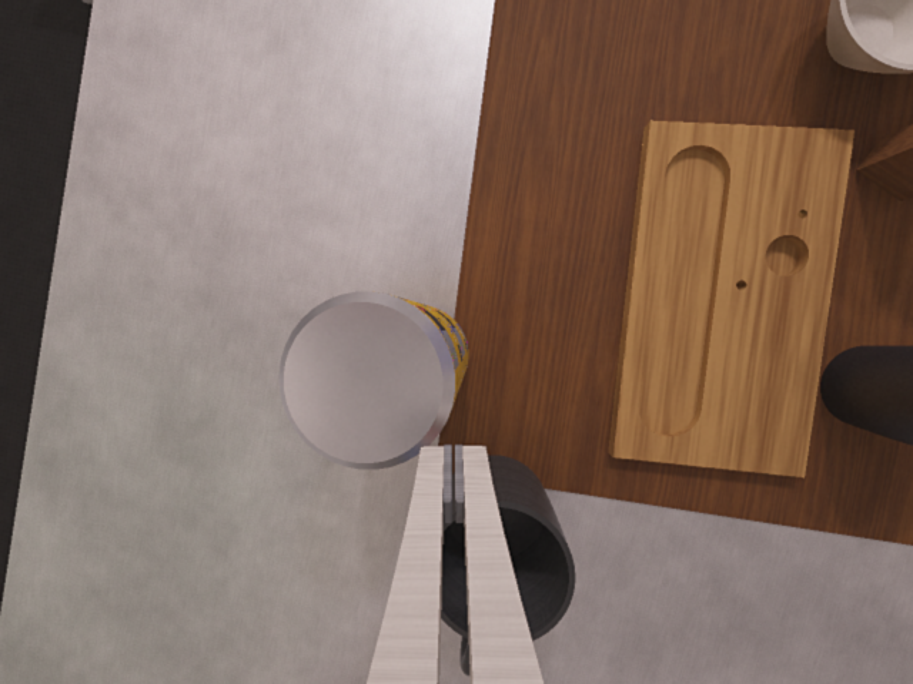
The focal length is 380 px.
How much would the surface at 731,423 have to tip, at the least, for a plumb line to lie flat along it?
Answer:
90°
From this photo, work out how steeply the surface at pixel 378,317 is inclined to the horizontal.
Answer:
0°
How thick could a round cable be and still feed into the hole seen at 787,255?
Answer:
2.5 cm
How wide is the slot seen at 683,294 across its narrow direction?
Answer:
3.8 cm
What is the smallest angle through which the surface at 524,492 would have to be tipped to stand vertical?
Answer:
1°
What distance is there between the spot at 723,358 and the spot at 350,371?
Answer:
22.5 cm
